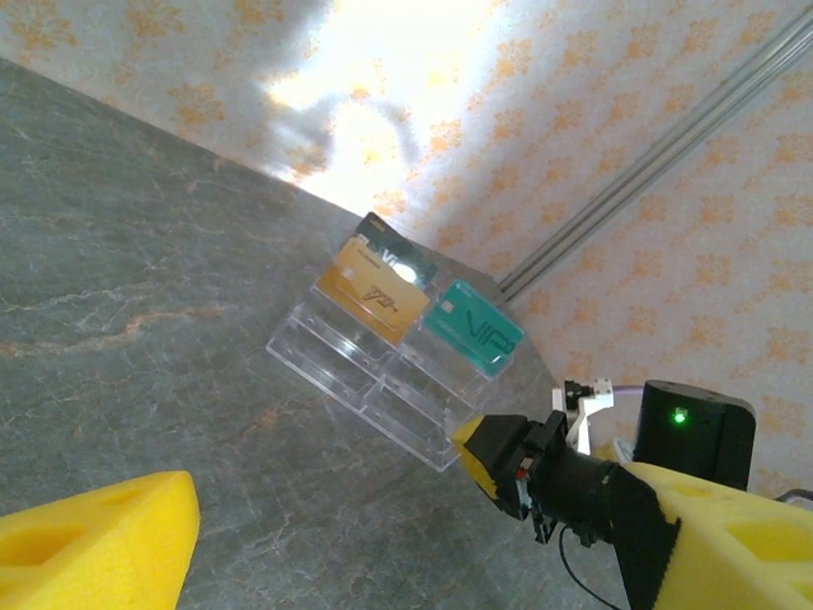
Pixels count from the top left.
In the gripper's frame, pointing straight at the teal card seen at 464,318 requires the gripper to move down.
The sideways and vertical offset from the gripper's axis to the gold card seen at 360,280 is 1.6 inches left and 3.9 inches down.
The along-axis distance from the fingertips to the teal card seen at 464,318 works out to 14.1 inches.
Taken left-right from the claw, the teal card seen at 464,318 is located 2.1 inches right.
